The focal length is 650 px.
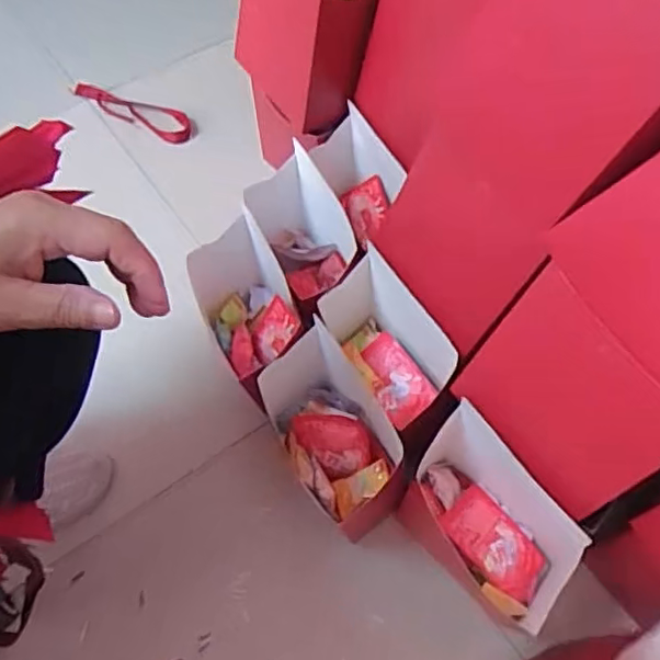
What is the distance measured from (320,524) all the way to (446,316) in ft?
0.852

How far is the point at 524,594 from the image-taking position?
0.611m

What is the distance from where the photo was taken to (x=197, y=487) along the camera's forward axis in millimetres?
711

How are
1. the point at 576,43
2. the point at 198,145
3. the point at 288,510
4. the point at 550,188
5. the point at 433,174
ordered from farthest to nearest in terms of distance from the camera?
the point at 198,145
the point at 288,510
the point at 433,174
the point at 550,188
the point at 576,43

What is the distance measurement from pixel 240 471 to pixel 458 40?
0.482m

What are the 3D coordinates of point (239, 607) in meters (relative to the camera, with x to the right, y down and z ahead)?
(-0.092, 0.283, 0.659)

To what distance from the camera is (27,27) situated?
135.5cm

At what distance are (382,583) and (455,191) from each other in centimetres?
39.8

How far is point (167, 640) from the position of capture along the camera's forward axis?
642 mm

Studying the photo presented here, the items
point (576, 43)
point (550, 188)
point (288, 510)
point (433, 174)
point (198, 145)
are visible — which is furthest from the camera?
point (198, 145)

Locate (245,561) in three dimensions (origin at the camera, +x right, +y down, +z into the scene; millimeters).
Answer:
(-89, 243, 679)

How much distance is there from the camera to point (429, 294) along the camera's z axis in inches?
25.83

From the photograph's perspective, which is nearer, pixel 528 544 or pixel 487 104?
pixel 487 104

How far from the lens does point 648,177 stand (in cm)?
37.8

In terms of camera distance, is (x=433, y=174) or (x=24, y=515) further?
(x=433, y=174)

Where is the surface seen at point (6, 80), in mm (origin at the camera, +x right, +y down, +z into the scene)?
(-679, -523, 1356)

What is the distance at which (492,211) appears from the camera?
0.586 meters

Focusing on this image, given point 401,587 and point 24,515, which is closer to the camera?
point 24,515

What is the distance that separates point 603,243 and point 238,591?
491mm

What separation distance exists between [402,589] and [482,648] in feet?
0.301

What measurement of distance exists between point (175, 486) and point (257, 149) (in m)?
0.588

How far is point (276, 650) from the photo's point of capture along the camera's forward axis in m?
0.641

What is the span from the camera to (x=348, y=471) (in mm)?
682
